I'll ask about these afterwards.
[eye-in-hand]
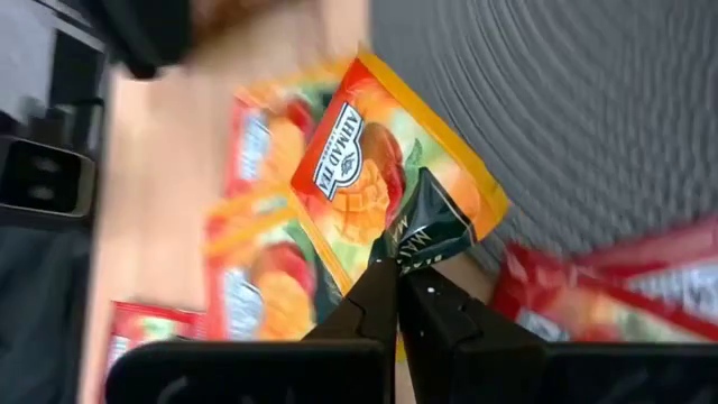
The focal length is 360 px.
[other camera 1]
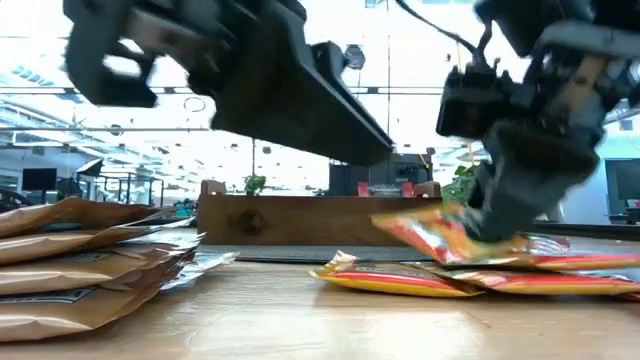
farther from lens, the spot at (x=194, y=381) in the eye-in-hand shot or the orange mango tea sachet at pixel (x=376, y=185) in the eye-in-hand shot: The orange mango tea sachet at pixel (x=376, y=185) in the eye-in-hand shot.
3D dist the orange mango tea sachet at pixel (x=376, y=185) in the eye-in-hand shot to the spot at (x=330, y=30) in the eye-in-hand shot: 9.3 cm.
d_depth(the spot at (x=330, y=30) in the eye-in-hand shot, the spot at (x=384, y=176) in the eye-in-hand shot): 5.7 cm.
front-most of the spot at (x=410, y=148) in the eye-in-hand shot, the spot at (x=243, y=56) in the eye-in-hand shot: The spot at (x=410, y=148) in the eye-in-hand shot.
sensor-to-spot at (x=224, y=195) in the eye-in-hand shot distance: 17.3 cm.
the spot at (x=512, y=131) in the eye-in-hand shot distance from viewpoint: 11.5 cm.
